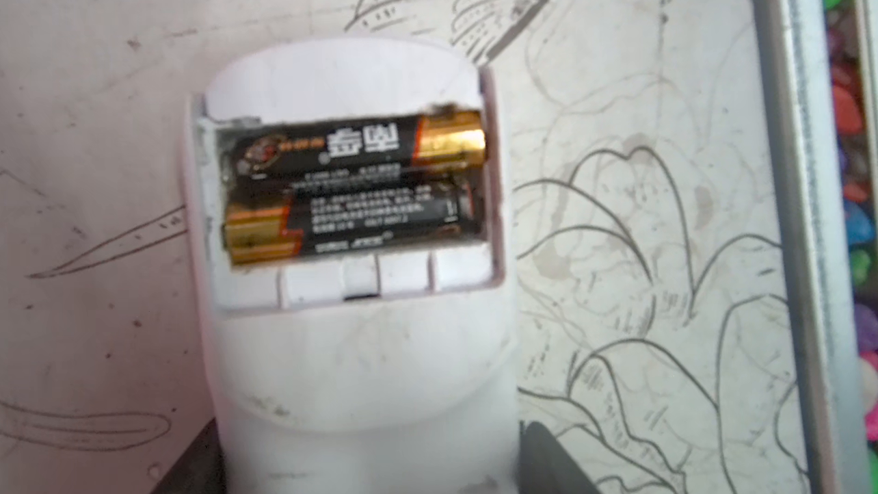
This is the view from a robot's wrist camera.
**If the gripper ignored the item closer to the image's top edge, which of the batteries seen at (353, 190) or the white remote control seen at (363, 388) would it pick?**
the white remote control

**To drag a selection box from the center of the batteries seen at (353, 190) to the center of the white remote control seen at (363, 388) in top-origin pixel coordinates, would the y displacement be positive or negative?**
positive

